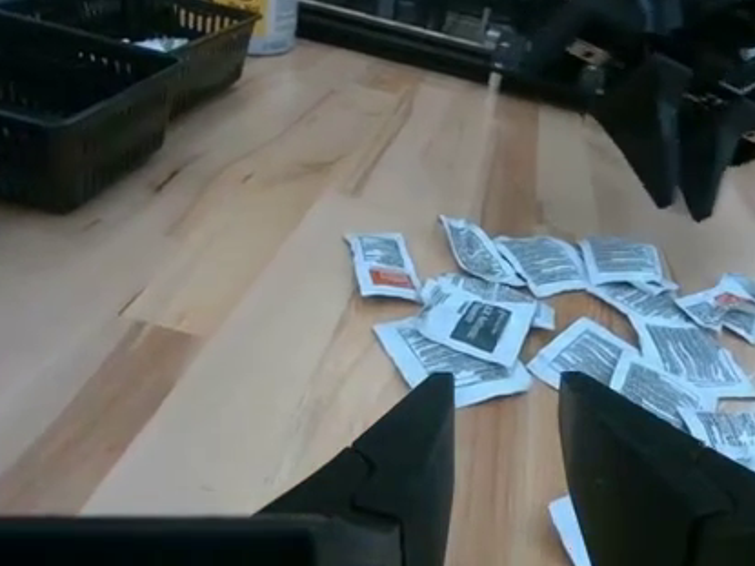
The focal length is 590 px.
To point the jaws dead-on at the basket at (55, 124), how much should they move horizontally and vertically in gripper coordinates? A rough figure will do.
18 centimetres to the left; 4 centimetres up

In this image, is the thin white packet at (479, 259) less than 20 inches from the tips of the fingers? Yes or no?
Yes

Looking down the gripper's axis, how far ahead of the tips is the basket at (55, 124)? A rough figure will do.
16 centimetres

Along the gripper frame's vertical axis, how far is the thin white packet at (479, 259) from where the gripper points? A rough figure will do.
3 centimetres down

